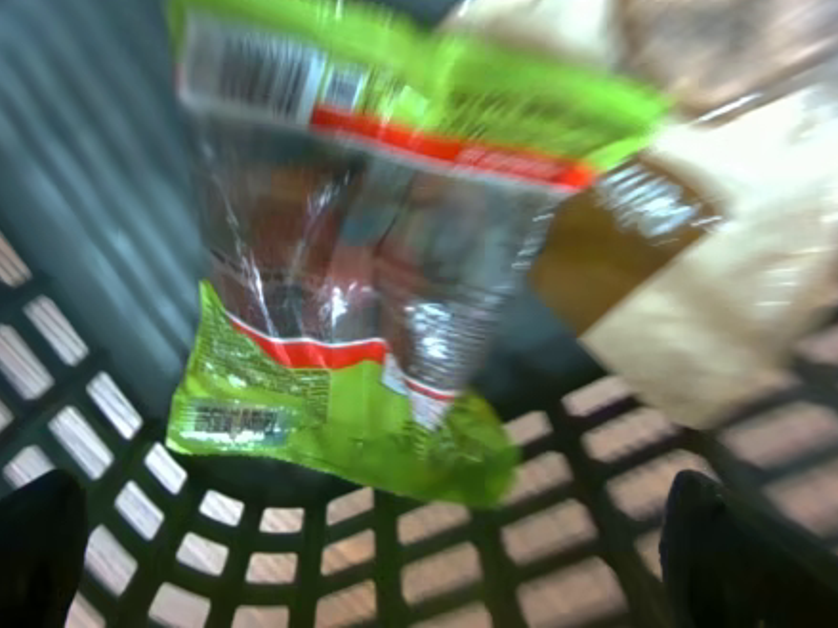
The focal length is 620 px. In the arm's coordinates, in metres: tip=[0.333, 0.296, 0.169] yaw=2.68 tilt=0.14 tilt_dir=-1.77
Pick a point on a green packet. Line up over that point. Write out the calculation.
Green packet: pixel (377, 256)
Going straight down, the gripper lands at: (374, 296)
Offset right in the image ≈ 0.001 m
Offset up in the image ≈ 0.012 m
Image right, in the arm's axes = (cos(yaw), sin(yaw)) = (cos(2.68), sin(2.68)) = (-0.895, 0.445)
Image up, in the arm's axes = (-sin(yaw), cos(yaw)) = (-0.445, -0.895)
Move = offset right * image right + offset up * image up = 0.001 * (-0.895, 0.445) + 0.012 * (-0.445, -0.895) = (-0.006, -0.010) m
Target = tip + move = (0.333, 0.296) + (-0.006, -0.010) = (0.327, 0.286) m
Distance to move = sqrt((-0.006)^2 + (-0.010)^2) = 0.012 m
Lined up before moving (within 0.02 m)? 0.012 < 0.02, so yes
